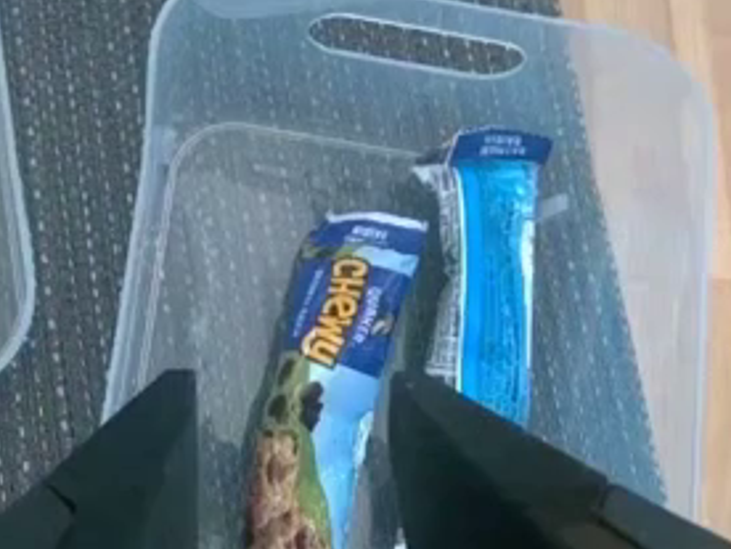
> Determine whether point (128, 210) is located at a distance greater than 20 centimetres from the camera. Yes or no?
Yes
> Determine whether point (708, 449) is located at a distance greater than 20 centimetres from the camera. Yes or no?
Yes
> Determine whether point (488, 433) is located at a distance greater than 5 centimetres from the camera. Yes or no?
Yes
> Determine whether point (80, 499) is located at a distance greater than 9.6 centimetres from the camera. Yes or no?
No
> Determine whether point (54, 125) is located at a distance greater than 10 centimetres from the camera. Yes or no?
Yes
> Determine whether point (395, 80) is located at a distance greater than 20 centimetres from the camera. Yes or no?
Yes
